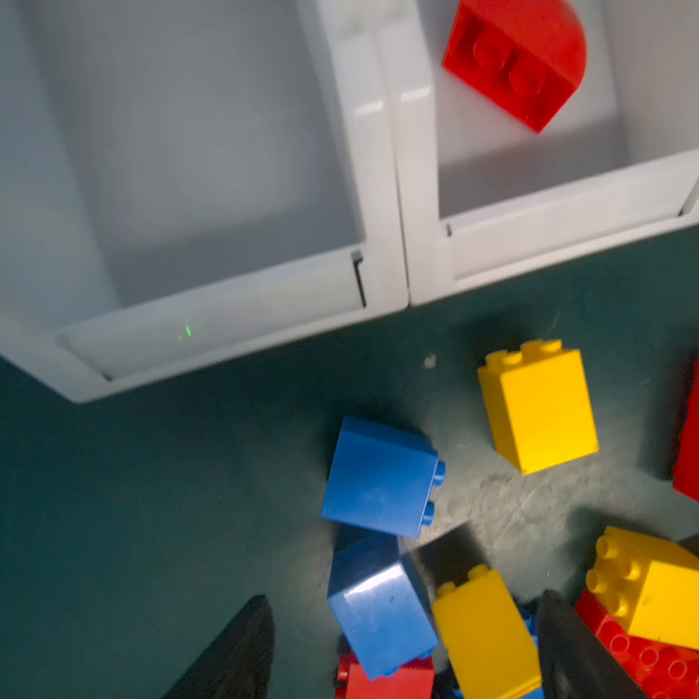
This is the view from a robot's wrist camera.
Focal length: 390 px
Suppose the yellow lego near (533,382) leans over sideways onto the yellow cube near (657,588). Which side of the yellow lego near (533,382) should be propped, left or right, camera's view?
Right.
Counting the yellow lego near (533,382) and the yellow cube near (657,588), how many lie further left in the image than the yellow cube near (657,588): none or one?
One.
